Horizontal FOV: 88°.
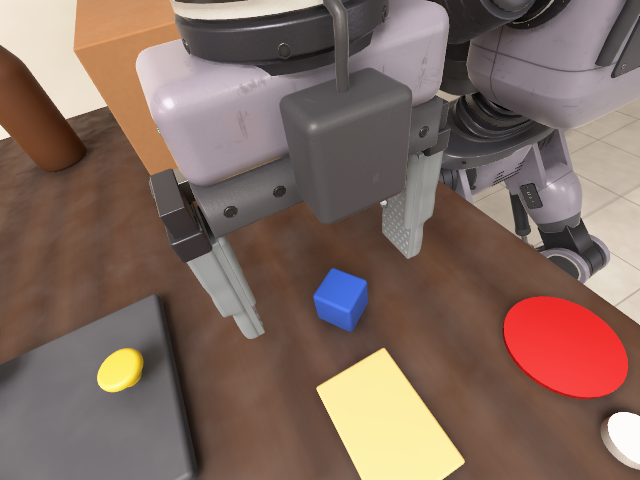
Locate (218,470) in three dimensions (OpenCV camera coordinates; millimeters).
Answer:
(-66, 150, 217)

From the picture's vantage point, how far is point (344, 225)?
352mm

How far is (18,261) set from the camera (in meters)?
0.382

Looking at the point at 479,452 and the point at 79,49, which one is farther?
the point at 79,49

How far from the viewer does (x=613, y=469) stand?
191 mm

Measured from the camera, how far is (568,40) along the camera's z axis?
0.367m

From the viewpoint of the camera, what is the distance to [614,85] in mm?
411

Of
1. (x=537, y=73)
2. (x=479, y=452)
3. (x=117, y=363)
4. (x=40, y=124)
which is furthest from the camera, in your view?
(x=40, y=124)

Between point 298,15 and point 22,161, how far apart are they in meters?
0.682

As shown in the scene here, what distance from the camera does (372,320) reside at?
0.274 m

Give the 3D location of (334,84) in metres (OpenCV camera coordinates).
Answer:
(0.004, -0.043, 0.092)

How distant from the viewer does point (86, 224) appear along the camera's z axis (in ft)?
1.351

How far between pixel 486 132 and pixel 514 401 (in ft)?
1.814

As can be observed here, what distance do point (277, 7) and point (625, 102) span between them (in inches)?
24.48

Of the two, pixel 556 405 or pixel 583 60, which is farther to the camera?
pixel 583 60

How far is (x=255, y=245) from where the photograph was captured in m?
0.350

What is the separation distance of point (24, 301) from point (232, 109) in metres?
0.386

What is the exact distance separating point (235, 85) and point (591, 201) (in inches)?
73.95

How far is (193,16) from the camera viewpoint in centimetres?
8.2

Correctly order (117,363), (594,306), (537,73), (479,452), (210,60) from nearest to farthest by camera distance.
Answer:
(210,60) → (479,452) → (117,363) → (594,306) → (537,73)

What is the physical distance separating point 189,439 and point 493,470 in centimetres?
19.3

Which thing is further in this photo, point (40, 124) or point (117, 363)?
point (40, 124)

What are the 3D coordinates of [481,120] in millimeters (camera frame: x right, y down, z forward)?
(302, -224, 622)
